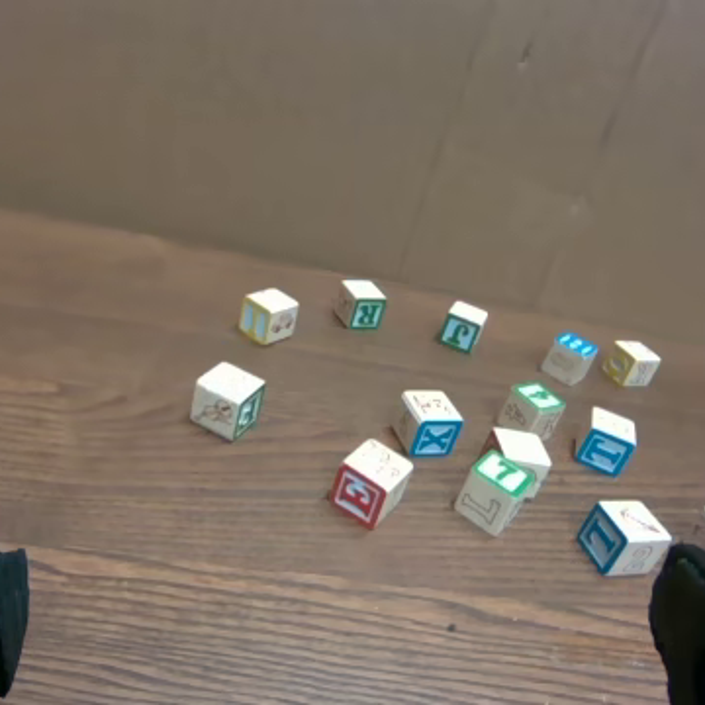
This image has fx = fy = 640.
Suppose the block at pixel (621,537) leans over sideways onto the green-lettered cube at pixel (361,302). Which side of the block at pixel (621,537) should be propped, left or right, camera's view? Left
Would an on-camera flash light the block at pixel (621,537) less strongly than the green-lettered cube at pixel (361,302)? No
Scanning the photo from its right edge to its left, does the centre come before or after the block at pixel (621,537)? After
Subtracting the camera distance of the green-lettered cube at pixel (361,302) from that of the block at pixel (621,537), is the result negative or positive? Negative
